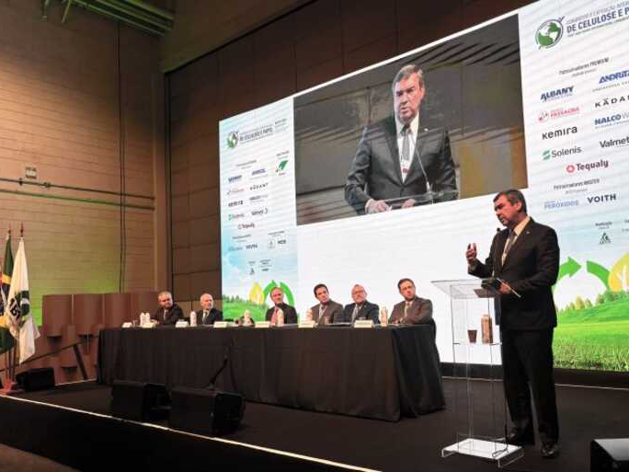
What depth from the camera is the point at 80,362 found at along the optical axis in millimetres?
7248

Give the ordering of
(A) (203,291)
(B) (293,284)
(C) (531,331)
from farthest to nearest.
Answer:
(A) (203,291) > (B) (293,284) > (C) (531,331)

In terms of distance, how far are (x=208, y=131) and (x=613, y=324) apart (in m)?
6.18

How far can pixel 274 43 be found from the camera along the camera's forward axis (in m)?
7.82

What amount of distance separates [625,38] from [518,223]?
2.65m

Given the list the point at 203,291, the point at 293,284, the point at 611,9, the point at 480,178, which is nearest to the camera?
the point at 611,9

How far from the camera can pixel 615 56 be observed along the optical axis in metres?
4.46

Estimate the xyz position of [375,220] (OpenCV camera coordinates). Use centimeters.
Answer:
(66, -17, 616)

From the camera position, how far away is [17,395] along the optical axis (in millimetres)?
5176

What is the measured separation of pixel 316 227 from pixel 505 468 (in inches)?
182

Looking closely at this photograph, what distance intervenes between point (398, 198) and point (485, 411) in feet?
9.27

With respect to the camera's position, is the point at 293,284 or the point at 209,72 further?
the point at 209,72

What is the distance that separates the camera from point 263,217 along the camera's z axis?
7500 millimetres

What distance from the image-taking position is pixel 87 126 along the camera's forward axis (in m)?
8.56

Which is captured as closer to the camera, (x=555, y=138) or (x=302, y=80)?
(x=555, y=138)

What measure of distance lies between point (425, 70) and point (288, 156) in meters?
2.11

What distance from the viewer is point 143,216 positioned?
9.14 metres

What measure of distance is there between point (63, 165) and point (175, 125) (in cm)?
185

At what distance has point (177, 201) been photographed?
29.8 feet

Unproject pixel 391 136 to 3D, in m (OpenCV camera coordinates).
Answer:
(0.82, -1.06, 6.14)

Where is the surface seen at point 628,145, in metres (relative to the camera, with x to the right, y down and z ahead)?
(2.41, -0.69, 4.35)

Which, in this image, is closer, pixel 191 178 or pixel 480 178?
pixel 480 178

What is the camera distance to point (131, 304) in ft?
26.4
